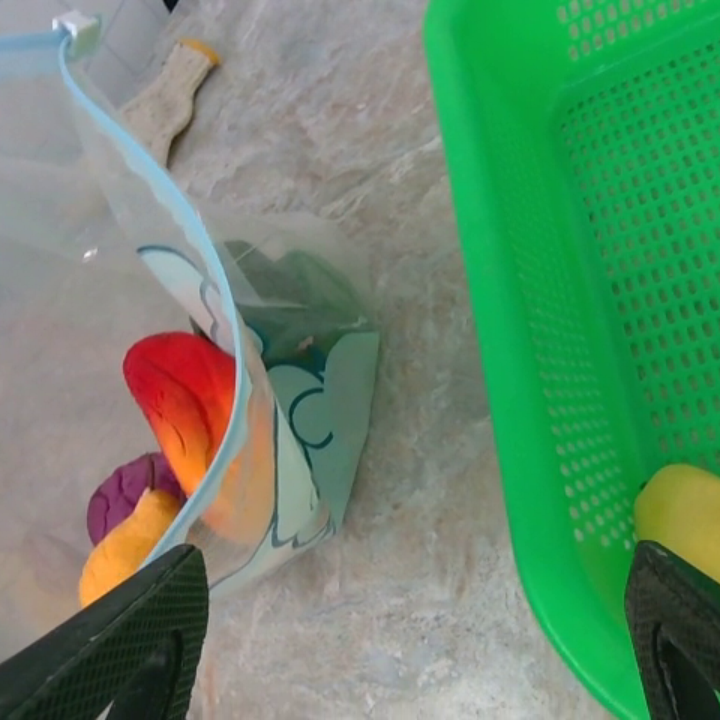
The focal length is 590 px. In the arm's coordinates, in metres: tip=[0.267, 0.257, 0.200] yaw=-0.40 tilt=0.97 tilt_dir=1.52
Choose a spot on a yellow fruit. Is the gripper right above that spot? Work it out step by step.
Yellow fruit: pixel (708, 521)
Going straight down, the gripper lands at: (556, 600)
Gap right in the picture ≈ 0.043 m
Gap up in the picture ≈ 0.026 m
Picture right, in the arm's axes = (cos(yaw), sin(yaw)) = (cos(-0.40), sin(-0.40)) = (0.921, -0.389)
Picture up, in the arm's axes = (-sin(yaw), cos(yaw)) = (0.389, 0.921)
Move = gap right × picture right + gap up × picture up = 0.043 × (0.921, -0.389) + 0.026 × (0.389, 0.921) = (0.050, 0.007) m
New position = tip + move = (0.267, 0.257) + (0.050, 0.007) = (0.317, 0.264) m
Distance to move = √(0.050² + 0.007²) = 0.050 m
Lined up (within 0.02 m)? 0.050 ≥ 0.02, so no
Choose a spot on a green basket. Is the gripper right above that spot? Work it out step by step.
Green basket: pixel (662, 164)
Going straight down, the gripper lands at: (556, 600)
Gap right in the picture ≈ 0.058 m
Gap up in the picture ≈ 0.218 m
Picture right, in the arm's axes = (cos(yaw), sin(yaw)) = (cos(-0.40), sin(-0.40)) = (0.921, -0.389)
Picture up, in the arm's axes = (-sin(yaw), cos(yaw)) = (0.389, 0.921)
Move = gap right × picture right + gap up × picture up = 0.058 × (0.921, -0.389) + 0.218 × (0.389, 0.921) = (0.138, 0.178) m
New position = tip + move = (0.267, 0.257) + (0.138, 0.178) = (0.405, 0.435) m
Distance to move = √(0.138² + 0.178²) = 0.225 m
Lined up (within 0.02 m)? 0.225 ≥ 0.02, so no
